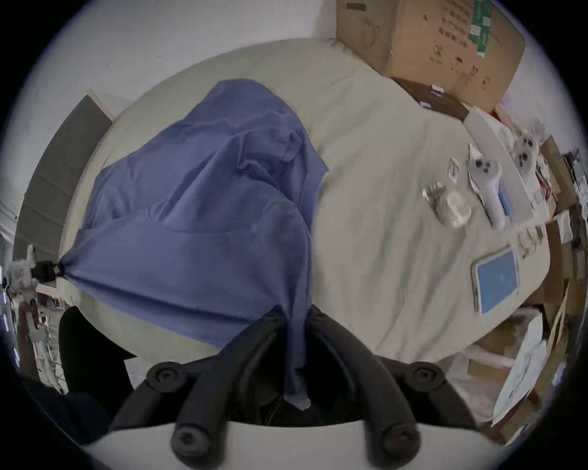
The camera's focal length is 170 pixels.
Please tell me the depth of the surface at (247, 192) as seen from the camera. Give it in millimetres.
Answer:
Around 182 mm
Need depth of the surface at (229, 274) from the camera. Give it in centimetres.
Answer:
Around 16.2 cm
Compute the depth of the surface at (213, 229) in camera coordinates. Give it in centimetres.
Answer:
Around 17.6 cm
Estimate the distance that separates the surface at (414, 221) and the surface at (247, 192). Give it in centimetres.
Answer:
Around 19.5 cm
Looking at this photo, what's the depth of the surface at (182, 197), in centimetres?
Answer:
Around 17.5 cm
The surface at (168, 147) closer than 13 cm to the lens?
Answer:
Nope
